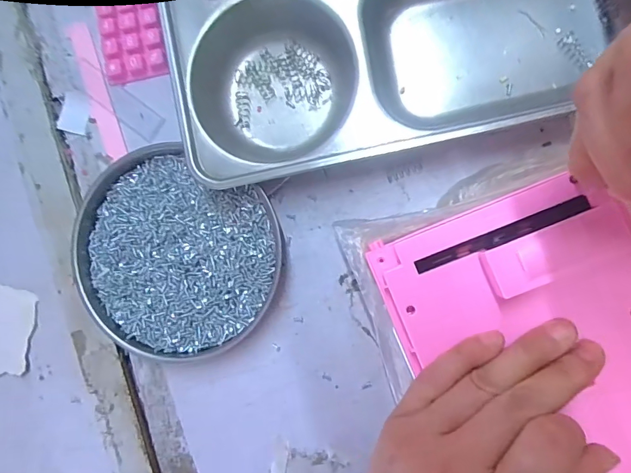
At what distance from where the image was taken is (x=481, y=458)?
17.4 cm

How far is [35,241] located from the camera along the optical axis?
1.006ft

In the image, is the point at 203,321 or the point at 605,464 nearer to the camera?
the point at 605,464

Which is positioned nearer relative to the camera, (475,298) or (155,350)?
(475,298)

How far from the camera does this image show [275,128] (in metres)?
0.289

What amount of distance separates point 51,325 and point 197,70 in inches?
8.08

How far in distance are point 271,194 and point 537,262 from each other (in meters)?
0.162

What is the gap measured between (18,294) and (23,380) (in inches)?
2.45

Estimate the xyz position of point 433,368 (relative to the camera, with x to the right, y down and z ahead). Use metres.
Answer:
(0.057, 0.064, 0.209)

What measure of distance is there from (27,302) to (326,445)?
23.4cm

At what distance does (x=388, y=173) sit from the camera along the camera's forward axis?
0.914 ft

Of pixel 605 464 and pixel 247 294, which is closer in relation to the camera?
pixel 605 464

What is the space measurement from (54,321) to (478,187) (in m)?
0.297

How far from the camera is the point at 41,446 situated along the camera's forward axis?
31.5cm

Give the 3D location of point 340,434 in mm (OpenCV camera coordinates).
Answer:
(17, 130, 285)

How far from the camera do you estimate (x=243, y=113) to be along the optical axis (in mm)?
289

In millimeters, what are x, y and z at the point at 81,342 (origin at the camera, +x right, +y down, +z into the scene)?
(-165, 75, 305)

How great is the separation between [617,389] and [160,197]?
0.278 m

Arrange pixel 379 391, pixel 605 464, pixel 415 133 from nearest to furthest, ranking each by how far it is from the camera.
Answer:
pixel 605 464, pixel 415 133, pixel 379 391

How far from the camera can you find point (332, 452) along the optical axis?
0.284 m

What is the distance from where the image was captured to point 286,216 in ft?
0.949

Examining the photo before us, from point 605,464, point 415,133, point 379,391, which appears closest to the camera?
point 605,464

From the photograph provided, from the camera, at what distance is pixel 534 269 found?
0.649 ft
